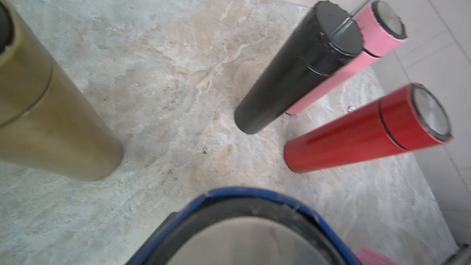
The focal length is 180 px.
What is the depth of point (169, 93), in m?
0.320
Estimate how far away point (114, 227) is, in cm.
23.1
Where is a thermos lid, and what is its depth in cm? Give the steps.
Position in the image: (386, 16)
Edges: (375, 1), (403, 39)
Size in the image = √((403 - 375)² + (39 - 1)²) = 47 px
Physical size ≈ 5.5 cm
Depth = focal length · physical size / size in the image = 180 · 5.5 / 47 = 21.1 cm
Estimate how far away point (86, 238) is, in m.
0.219
